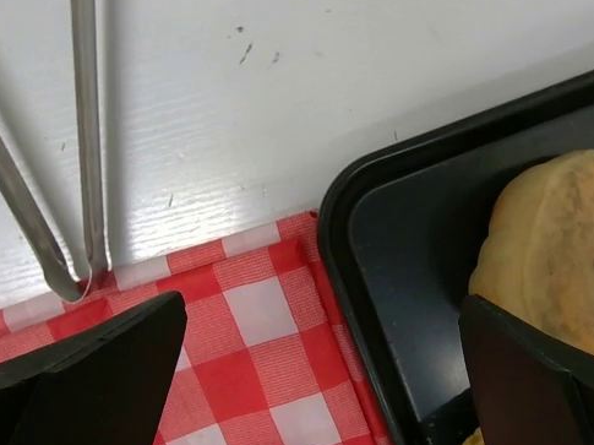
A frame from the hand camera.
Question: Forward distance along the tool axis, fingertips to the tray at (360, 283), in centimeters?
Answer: Roughly 5.9 centimeters.

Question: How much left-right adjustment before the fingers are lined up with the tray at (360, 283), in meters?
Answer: 0.016 meters right, more or less.

